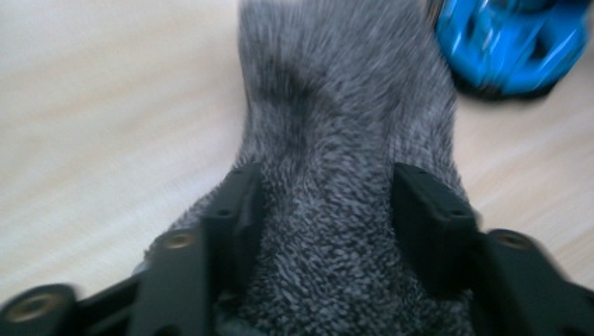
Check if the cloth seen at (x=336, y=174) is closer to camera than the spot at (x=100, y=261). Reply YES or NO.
YES

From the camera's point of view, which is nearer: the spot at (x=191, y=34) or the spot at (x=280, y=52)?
the spot at (x=280, y=52)

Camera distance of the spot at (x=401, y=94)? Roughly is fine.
0.11 m

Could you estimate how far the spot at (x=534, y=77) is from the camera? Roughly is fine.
0.13 m

